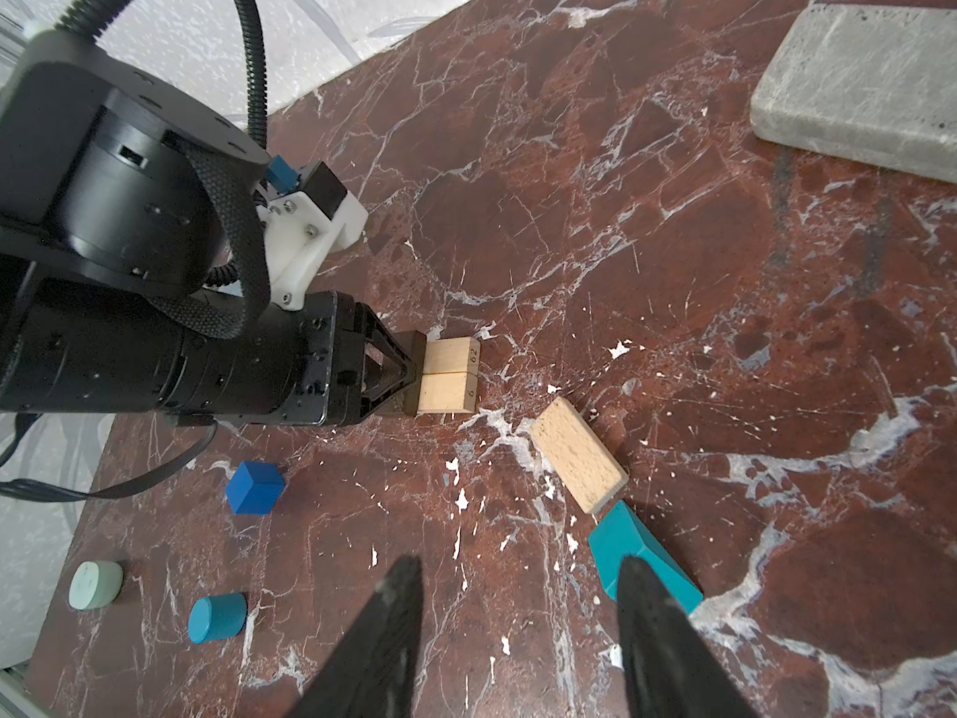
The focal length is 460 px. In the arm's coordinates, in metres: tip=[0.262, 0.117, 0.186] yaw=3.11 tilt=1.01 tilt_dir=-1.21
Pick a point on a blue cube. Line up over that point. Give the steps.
Blue cube: at (258, 483)
Going straight down, the gripper lands at: (687, 554)
Error right in the picture: about -0.335 m
Error up in the picture: about 0.047 m
Picture right, in the arm's axes = (cos(yaw), sin(yaw)) = (cos(3.11), sin(3.11)) = (-1.000, 0.032)
Picture up, in the arm's axes = (-sin(yaw), cos(yaw)) = (-0.032, -1.000)
Move = error right * picture right + error up * picture up = -0.335 * (-1.000, 0.032) + 0.047 * (-0.032, -1.000) = (0.333, -0.058) m
New position = tip + move = (0.262, 0.117) + (0.333, -0.058) = (0.595, 0.059) m
Length of the move = sqrt(0.333^2 + (-0.058)^2) = 0.338 m
Already lined up (within 0.02 m)? 0.338 >= 0.02, so no
